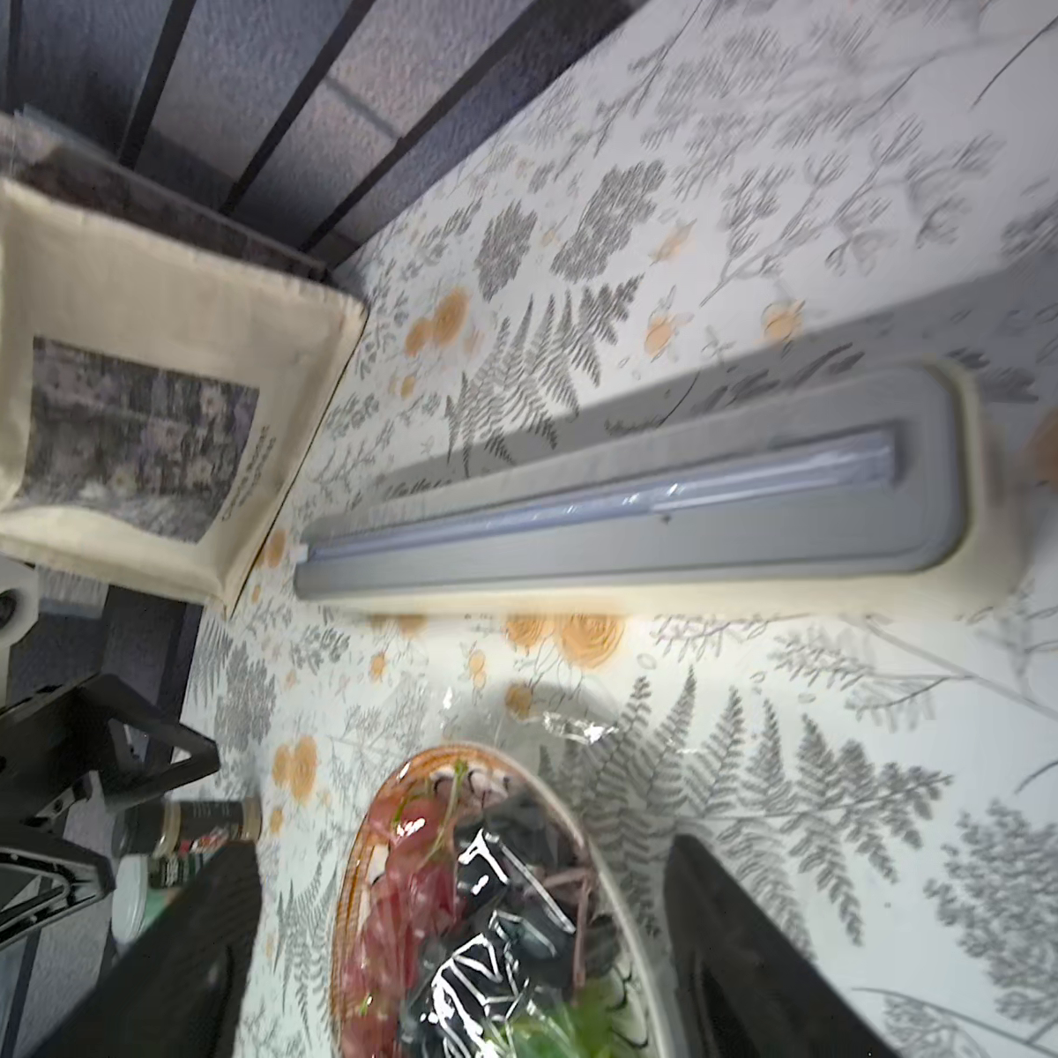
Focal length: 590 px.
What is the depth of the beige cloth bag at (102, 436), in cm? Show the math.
True span ≈ 30.4 cm
Edges: (67, 570), (156, 234)
Apparent span = √((156 − 67)² + (570 − 234)²) = 348 px
Depth = focal length × true span / apparent span = 590 × 30.4 / 348 = 51.5 cm
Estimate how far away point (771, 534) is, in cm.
16.4
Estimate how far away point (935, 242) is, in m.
0.20
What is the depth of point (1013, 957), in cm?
15.2
